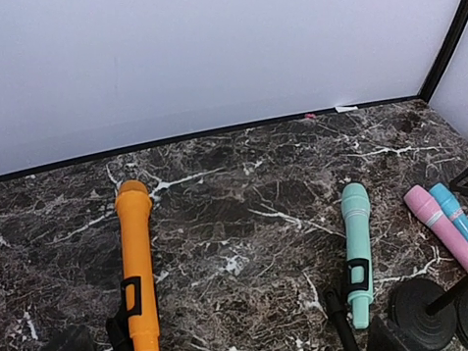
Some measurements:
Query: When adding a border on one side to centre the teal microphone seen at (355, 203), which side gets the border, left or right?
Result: right
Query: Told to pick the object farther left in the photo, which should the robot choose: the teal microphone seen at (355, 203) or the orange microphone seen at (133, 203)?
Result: the orange microphone
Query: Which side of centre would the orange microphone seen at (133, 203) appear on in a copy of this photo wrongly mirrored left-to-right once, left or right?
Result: right
